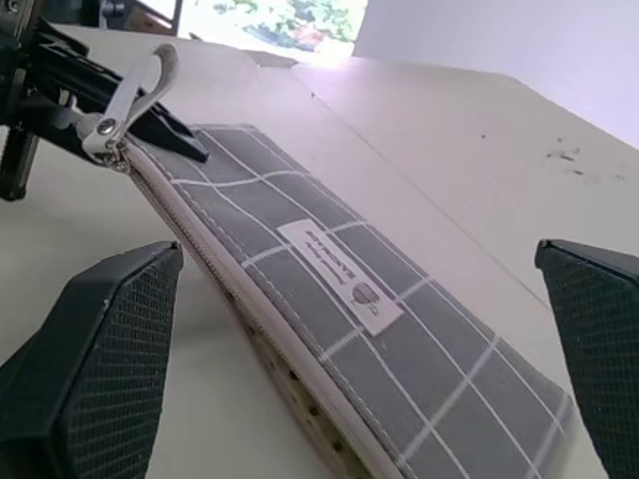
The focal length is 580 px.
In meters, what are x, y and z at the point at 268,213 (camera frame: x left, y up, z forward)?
(0.021, 0.011, 0.235)

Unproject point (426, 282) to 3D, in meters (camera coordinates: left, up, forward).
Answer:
(-0.049, -0.020, 0.267)

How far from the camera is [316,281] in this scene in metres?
0.219

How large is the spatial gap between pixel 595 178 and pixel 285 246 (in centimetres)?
44.1

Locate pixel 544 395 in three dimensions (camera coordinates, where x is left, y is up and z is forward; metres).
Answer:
(-0.099, -0.068, 0.255)

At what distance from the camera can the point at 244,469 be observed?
0.191 m

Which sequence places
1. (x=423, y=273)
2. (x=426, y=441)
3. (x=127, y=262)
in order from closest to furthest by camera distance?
(x=127, y=262) < (x=426, y=441) < (x=423, y=273)

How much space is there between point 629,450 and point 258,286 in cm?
13.7

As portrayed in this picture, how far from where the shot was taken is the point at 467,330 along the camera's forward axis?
255mm

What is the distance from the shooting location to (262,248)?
21.3 centimetres

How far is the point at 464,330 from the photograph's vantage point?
10.02 inches

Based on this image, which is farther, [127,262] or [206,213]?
[206,213]

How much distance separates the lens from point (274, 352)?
0.757 feet

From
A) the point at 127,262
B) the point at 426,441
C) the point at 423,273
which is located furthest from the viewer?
the point at 423,273

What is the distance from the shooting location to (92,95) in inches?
8.65

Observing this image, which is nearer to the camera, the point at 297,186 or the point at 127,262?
the point at 127,262

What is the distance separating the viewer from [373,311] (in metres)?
0.226

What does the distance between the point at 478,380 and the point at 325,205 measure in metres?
0.101

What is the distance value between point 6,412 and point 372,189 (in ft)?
1.197

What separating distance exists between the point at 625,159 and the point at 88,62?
595mm

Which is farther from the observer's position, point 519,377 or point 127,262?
point 519,377

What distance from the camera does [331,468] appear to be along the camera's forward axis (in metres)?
0.202

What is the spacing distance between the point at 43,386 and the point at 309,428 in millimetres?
162
